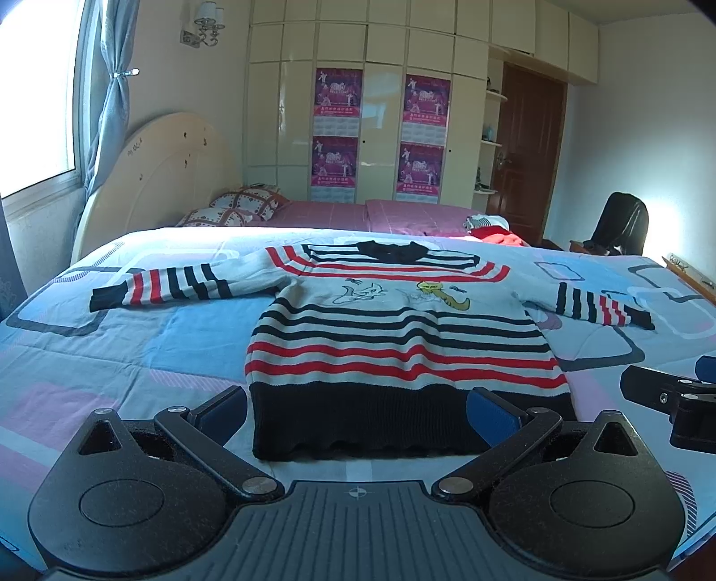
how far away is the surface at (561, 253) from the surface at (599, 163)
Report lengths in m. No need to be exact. My estimate is 2.8 metres.
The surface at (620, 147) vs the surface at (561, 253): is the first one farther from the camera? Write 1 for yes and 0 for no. 1
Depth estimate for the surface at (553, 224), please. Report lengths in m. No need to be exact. Its depth is about 3.4 metres.
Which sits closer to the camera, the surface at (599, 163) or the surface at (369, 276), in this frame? It looks like the surface at (369, 276) is nearer.
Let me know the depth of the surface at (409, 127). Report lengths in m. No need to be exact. The camera is 2.6 metres from the surface at (409, 127).
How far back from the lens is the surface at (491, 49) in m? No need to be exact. 2.2 metres from the camera.
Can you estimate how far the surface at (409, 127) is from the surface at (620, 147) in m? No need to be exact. That's roughly 2.1 metres.
